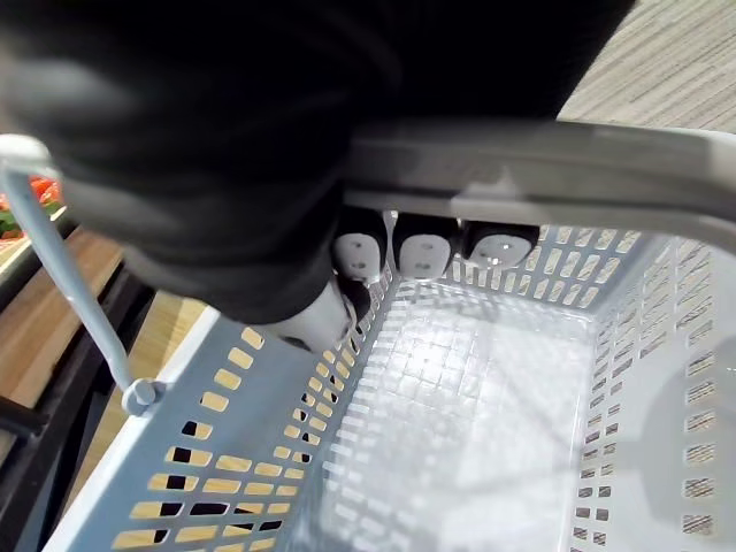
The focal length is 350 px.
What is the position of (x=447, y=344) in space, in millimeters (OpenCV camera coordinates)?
(85, 52, 330)

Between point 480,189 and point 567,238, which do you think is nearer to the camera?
point 480,189

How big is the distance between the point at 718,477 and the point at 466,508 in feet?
0.588

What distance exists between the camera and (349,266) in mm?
92

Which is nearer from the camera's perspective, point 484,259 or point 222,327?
point 484,259

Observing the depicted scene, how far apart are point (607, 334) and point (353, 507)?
0.248m

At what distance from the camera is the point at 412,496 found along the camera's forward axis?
277mm

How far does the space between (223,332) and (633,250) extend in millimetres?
279

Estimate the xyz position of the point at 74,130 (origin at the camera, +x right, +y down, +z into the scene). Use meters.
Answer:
(-0.034, -0.019, 0.041)

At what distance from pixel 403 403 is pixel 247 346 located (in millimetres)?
176

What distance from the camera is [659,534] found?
15.2 centimetres

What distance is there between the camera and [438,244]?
0.279ft

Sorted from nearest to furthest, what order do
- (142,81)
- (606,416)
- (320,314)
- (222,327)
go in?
(142,81), (320,314), (222,327), (606,416)

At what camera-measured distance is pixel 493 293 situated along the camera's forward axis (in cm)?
34.1

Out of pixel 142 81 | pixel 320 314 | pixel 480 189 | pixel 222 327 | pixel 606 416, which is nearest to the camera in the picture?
pixel 142 81

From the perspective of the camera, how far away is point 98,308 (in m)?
0.107

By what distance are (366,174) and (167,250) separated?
3.6 centimetres

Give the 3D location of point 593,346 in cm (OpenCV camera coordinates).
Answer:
(20.3, 4.9, 29.9)

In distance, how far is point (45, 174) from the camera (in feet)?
0.242

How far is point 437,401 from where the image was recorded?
0.308 m

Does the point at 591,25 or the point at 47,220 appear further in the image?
the point at 47,220

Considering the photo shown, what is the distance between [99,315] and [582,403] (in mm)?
325

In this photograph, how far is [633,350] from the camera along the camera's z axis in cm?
23.5
